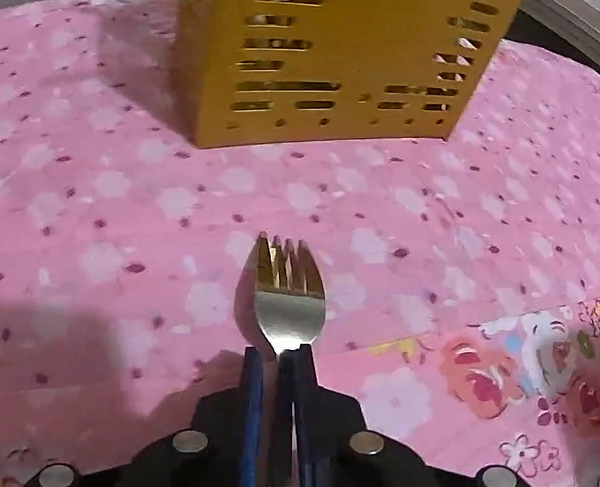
What's the camera's distance to the spot at pixel (261, 63)?
1. 31.9 centimetres 2. 16.3 centimetres 3. 4.3 centimetres 4. 8.3 centimetres
2
Please determine whether the spot at pixel (373, 426) is closer to the camera than the spot at pixel (380, 188).
1. Yes 2. No
1
What's the camera depth reading for the spot at pixel (220, 380)?
1. 12.7 centimetres 2. 6.1 centimetres 3. 8.8 centimetres 4. 18.2 centimetres
1
From the camera's point of view, how much farther is the spot at pixel (175, 232) than the spot at pixel (126, 390)?
1. 6.1 centimetres 2. 3.9 centimetres
2
Measure the spot at pixel (261, 63) to the spot at pixel (373, 426), straight line.
1. 35.3 centimetres 2. 22.4 centimetres 3. 14.2 centimetres 4. 9.0 centimetres
3
How long would a straight line from the spot at pixel (129, 413) to the spot at pixel (126, 390) be (cm)?
0.7 centimetres
please estimate depth for the spot at pixel (129, 413)
1. 11.2 centimetres 2. 21.1 centimetres
1
